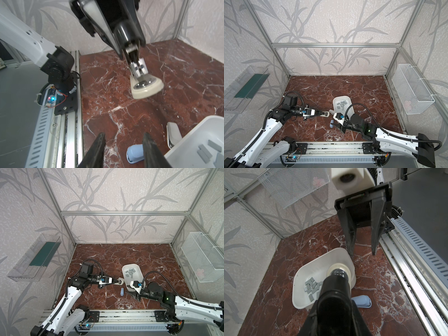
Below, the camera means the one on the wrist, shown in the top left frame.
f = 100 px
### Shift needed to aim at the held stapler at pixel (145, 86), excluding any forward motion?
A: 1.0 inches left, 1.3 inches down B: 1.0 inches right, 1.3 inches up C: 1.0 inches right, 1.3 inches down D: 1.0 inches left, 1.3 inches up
B

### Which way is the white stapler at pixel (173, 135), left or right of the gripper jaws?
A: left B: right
B

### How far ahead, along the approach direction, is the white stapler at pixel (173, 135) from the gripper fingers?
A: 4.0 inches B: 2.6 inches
A

